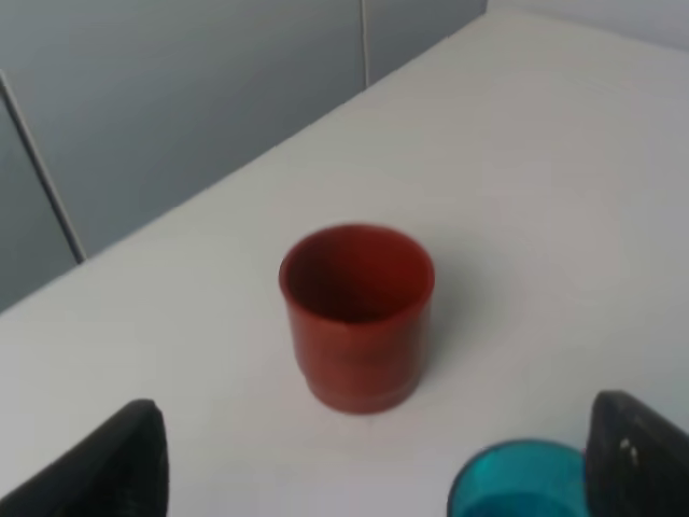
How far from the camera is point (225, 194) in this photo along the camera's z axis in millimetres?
543

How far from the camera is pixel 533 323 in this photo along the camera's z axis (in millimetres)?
432

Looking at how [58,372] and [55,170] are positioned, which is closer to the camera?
[58,372]

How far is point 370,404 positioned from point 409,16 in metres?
0.575

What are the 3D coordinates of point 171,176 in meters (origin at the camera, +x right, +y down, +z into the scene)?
(-0.168, -0.077, 0.645)

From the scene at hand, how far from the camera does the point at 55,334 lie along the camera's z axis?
1.410 ft

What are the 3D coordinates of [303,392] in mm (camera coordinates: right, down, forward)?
(-24, 83, 394)

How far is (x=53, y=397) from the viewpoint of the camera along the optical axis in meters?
0.391

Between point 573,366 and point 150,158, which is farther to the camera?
point 150,158

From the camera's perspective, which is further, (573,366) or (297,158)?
(297,158)

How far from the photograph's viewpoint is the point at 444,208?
527 mm

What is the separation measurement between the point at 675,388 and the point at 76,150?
1.583 ft

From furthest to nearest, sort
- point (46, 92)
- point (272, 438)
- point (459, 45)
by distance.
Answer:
point (459, 45) → point (46, 92) → point (272, 438)

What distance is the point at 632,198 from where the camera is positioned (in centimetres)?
53.0

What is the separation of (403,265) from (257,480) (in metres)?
0.143

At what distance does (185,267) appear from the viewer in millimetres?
478

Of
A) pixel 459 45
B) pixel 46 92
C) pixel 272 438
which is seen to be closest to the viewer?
pixel 272 438

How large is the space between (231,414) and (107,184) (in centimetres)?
30.3

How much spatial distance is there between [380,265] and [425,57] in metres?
0.407

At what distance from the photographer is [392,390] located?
369mm

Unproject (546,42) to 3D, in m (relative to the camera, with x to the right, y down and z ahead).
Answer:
(0.230, -0.240, 0.747)

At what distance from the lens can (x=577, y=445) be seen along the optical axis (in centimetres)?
36.5

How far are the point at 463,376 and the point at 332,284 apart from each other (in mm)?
98
